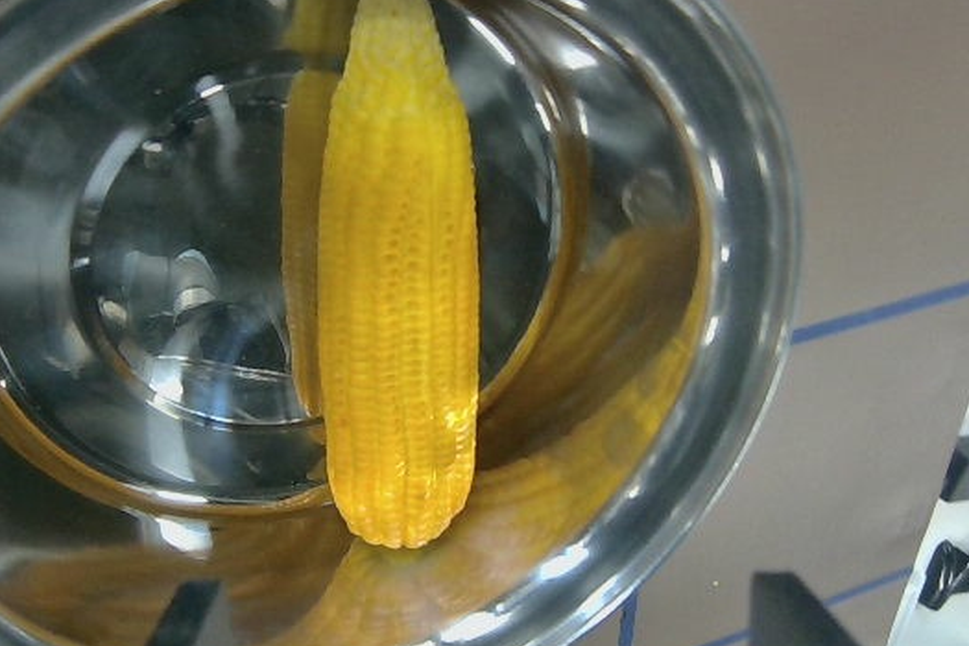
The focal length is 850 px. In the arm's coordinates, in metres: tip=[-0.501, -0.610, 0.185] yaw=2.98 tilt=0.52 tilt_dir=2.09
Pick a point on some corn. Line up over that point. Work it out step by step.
Corn: at (399, 266)
Where the gripper would land: (335, 329)
Gap right in the picture ≈ 0.017 m
Gap up in the picture ≈ 0.022 m
Picture right, in the arm's axes = (cos(yaw), sin(yaw)) = (cos(2.98), sin(2.98)) = (-0.987, 0.161)
Picture up, in the arm's axes = (-sin(yaw), cos(yaw)) = (-0.161, -0.987)
Move = gap right × picture right + gap up × picture up = 0.017 × (-0.987, 0.161) + 0.022 × (-0.161, -0.987) = (-0.020, -0.019) m
Target = tip + move = (-0.501, -0.610) + (-0.020, -0.019) = (-0.521, -0.629) m
Length of the move = √((-0.020)² + (-0.019)²) = 0.028 m
Lined up before moving (within 0.02 m)? 0.028 ≥ 0.02, so no
